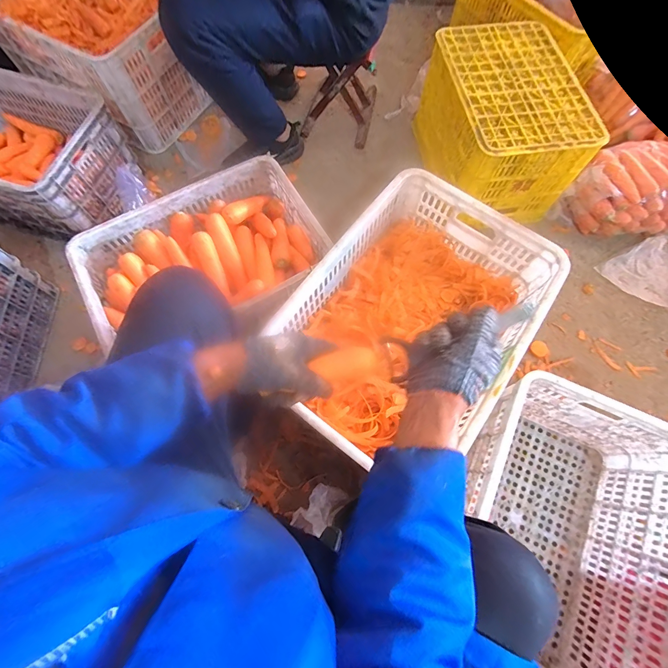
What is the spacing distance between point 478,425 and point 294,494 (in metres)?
0.497

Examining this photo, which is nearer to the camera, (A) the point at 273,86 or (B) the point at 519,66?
(B) the point at 519,66

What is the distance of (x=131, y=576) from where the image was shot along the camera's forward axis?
195 millimetres

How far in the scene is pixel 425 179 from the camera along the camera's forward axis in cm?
80.3

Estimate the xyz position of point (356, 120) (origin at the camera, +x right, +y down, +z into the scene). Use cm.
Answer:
(9.1, -85.8, 135.6)

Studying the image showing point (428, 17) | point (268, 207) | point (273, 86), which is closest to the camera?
point (268, 207)

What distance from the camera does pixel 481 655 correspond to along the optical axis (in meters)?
0.326

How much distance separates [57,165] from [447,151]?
1.097 meters

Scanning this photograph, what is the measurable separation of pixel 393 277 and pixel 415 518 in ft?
2.195

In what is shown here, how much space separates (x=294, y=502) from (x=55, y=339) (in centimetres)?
81.6

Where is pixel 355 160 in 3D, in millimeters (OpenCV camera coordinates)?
(78, -632, 1234)

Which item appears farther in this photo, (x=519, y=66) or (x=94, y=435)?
(x=519, y=66)

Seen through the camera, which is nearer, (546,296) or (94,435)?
(94,435)

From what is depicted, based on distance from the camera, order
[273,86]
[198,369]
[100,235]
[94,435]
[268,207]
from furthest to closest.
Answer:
[273,86] > [268,207] > [100,235] > [198,369] > [94,435]

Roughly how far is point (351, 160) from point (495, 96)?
48.1 cm

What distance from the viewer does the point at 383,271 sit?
2.906 ft

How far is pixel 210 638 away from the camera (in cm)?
19.8

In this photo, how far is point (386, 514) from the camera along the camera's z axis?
0.318 meters

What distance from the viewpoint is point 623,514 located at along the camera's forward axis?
29.77 inches

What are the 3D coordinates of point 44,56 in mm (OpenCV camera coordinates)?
(-876, -841, 1024)

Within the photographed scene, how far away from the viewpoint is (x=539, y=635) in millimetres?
339

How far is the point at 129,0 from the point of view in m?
1.099

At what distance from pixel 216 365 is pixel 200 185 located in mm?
622
